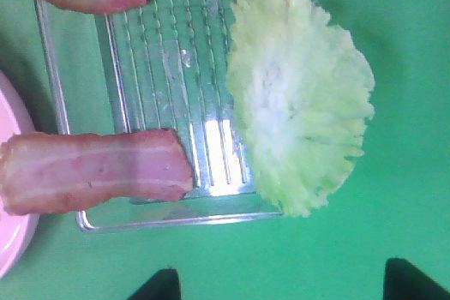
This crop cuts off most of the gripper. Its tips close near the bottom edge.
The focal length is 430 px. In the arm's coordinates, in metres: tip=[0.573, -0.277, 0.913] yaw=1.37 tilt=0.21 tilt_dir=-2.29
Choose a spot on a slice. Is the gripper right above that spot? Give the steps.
Slice: pixel (52, 173)
Where the gripper would land: (307, 190)
Error right in the picture ~ -0.138 m
Error up in the picture ~ 0.005 m
Picture right, in the arm's axes = (cos(yaw), sin(yaw)) = (cos(1.37), sin(1.37)) = (0.199, 0.980)
Picture up, in the arm's axes = (-sin(yaw), cos(yaw)) = (-0.980, 0.199)
Move = error right * picture right + error up * picture up = -0.138 * (0.199, 0.980) + 0.005 * (-0.980, 0.199) = (-0.032, -0.134) m
New position = tip + move = (0.573, -0.277) + (-0.032, -0.134) = (0.541, -0.411) m
Distance to move = sqrt((-0.032)**2 + (-0.134)**2) = 0.138 m
Lined up (within 0.02 m)? 0.138 >= 0.02, so no
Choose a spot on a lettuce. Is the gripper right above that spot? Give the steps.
Lettuce: pixel (300, 81)
Where the gripper would land: (307, 190)
Error right in the picture ~ -0.005 m
Error up in the picture ~ 0.055 m
Picture right, in the arm's axes = (cos(yaw), sin(yaw)) = (cos(1.37), sin(1.37)) = (0.199, 0.980)
Picture up, in the arm's axes = (-sin(yaw), cos(yaw)) = (-0.980, 0.199)
Move = error right * picture right + error up * picture up = -0.005 * (0.199, 0.980) + 0.055 * (-0.980, 0.199) = (-0.055, 0.006) m
New position = tip + move = (0.573, -0.277) + (-0.055, 0.006) = (0.518, -0.271) m
Distance to move = sqrt((-0.055)**2 + 0.006**2) = 0.055 m
Lined up (within 0.02 m)? 0.055 >= 0.02, so no
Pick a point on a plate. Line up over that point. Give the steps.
Plate: pixel (18, 229)
Where the gripper would land: (307, 190)
Error right in the picture ~ -0.208 m
Error up in the picture ~ -0.052 m
Picture right, in the arm's axes = (cos(yaw), sin(yaw)) = (cos(1.37), sin(1.37)) = (0.199, 0.980)
Picture up, in the arm's axes = (-sin(yaw), cos(yaw)) = (-0.980, 0.199)
Move = error right * picture right + error up * picture up = -0.208 * (0.199, 0.980) + (-0.052) * (-0.980, 0.199) = (0.010, -0.214) m
New position = tip + move = (0.573, -0.277) + (0.010, -0.214) = (0.583, -0.491) m
Distance to move = sqrt(0.010**2 + (-0.214)**2) = 0.214 m
Lined up before the move (within 0.02 m)? 0.214 >= 0.02, so no
